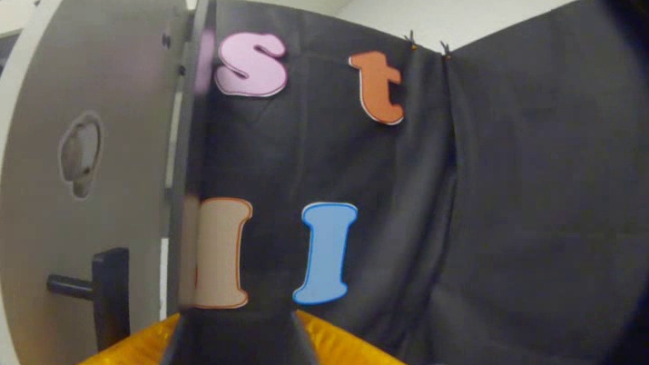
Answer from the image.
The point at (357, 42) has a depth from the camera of 90 centimetres.
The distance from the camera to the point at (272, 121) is 74 centimetres.
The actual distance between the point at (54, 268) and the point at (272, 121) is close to 70 centimetres.
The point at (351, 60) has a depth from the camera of 87 centimetres.
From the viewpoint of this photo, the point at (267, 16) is 78 centimetres away.
